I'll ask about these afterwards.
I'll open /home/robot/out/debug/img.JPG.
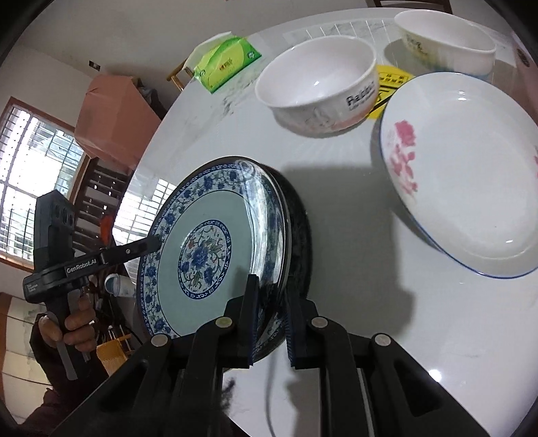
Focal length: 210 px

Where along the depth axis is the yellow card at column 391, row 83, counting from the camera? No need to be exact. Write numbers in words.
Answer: Sixteen centimetres
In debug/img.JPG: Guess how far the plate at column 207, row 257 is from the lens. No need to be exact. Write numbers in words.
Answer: Eighteen centimetres
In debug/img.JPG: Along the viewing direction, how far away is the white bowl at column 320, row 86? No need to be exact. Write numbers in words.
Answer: Twenty centimetres
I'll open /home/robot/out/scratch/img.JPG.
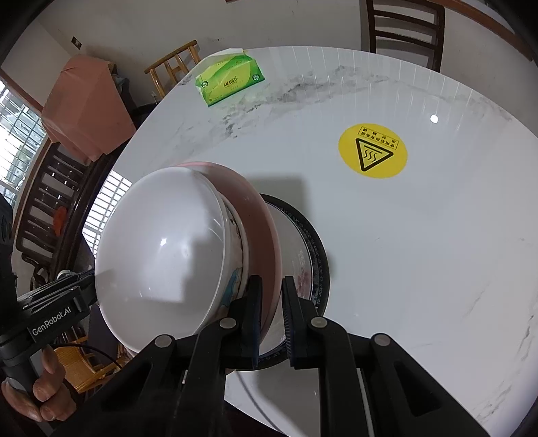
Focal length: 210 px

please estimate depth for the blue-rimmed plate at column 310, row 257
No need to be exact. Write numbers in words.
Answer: Eighteen centimetres
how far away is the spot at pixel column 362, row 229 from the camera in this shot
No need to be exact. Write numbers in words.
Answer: Twenty-two centimetres
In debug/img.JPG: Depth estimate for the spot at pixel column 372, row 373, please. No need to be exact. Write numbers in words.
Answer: Five centimetres
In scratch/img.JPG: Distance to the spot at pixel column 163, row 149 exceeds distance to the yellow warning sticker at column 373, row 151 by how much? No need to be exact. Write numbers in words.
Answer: Fourteen centimetres
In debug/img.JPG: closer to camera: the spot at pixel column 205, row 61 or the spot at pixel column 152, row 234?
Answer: The spot at pixel column 152, row 234
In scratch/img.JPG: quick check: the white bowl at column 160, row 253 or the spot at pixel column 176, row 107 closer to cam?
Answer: The white bowl at column 160, row 253
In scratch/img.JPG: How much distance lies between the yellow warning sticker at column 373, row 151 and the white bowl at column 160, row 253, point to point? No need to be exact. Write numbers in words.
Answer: Twenty-eight centimetres
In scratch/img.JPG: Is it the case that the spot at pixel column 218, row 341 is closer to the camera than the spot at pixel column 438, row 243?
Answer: Yes
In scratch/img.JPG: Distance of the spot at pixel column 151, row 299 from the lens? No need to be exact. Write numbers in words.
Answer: Fourteen centimetres
